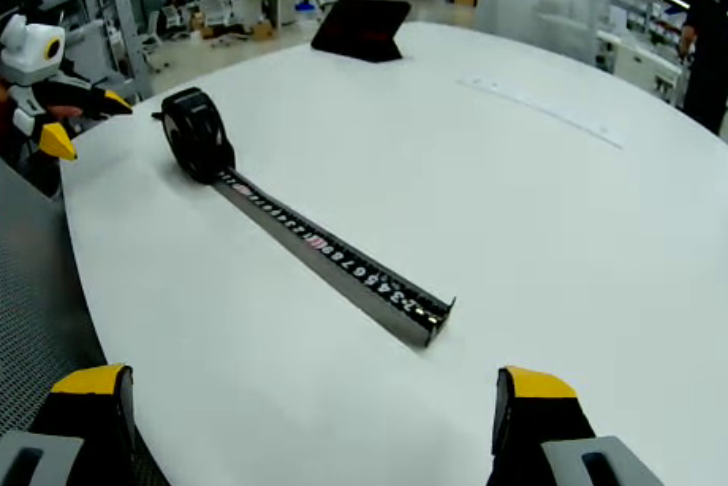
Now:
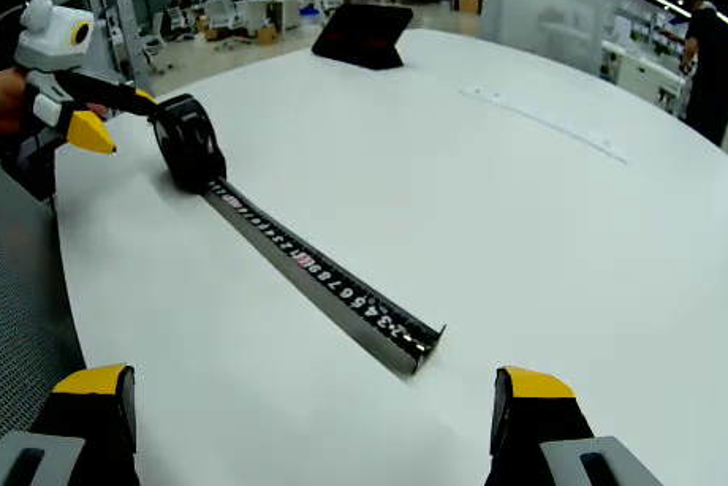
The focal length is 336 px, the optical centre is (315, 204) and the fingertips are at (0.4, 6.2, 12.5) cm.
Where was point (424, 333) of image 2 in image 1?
[435, 306]
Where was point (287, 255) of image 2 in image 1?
[300, 238]
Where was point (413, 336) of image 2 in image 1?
[426, 309]
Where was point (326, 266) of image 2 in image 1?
[338, 247]
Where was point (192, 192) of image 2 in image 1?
[202, 182]
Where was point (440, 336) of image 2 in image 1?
[451, 309]
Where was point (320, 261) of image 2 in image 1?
[332, 243]
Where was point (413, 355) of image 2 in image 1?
[426, 327]
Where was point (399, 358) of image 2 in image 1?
[412, 331]
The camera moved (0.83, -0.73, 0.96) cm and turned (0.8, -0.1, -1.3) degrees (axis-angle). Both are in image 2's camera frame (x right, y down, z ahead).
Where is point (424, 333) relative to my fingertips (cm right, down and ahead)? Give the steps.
Match in image 1: (435, 306)
Lens distortion: too large to triangulate
Depth ≈ 16.4 cm
Right of the camera ≈ 5.8 cm
Down from the camera ≈ 6.9 cm
Offset = (right, down, depth) - fingertips = (5.8, 6.9, 16.4) - (0.4, 6.2, 12.5) = (5.4, 0.7, 3.9) cm
If I closed now, would that point be between the fingertips? no
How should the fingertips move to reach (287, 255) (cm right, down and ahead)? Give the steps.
Match in image 1: (300, 238)
Lens distortion: small
Corrected for the turn = (300, 238) rotated by (-0.8, 0.1, 1.3) degrees = (300, 242)
Parallax in x = 300 - 287 = 13 px
Pixels from centre = 300 - 315 = -15 px
Depth = (focal length × move right - pixels from centre × move ahead) / parallax = (336 × 0.83 - (-15) × 0.96) / 13 = (278.88 - (-14.4)) / 13 = 293.28 / 13 = 22.6 cm
Right of the camera = (x - centre x) × depth / focal length = (287 - 315) × 22.6 / 336 = -1.9 cm
Down from the camera = (y - centre y) × depth / focal length = (255 - 204) × 22.6 / 336 = 3.4 cm
Offset = (right, down, depth) - fingertips = (-1.9, 3.4, 22.6) - (0.4, 6.2, 12.5) = (-2.3, -2.8, 10.1) cm
If I closed now, would that point be between the fingertips? no
